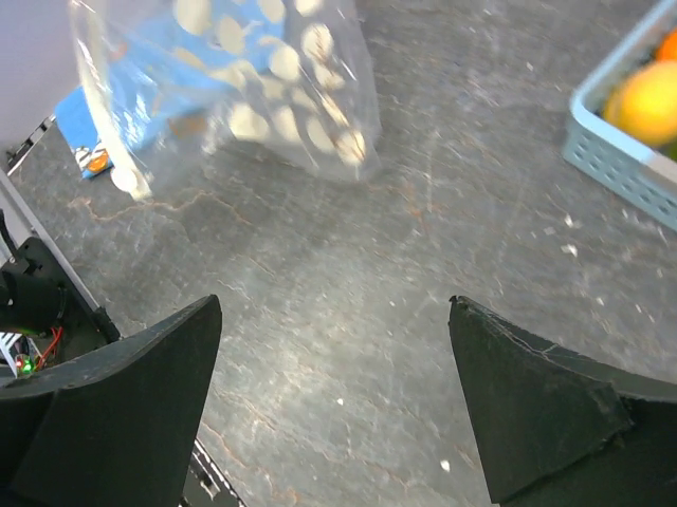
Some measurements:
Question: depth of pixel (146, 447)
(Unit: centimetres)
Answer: 9.1 cm

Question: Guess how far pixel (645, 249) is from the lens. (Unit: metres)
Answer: 0.324 m

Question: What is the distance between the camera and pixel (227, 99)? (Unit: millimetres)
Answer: 268 mm

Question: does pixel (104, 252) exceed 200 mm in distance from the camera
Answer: yes

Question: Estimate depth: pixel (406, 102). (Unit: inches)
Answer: 16.4 in

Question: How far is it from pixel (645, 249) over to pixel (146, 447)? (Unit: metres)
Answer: 0.372 m

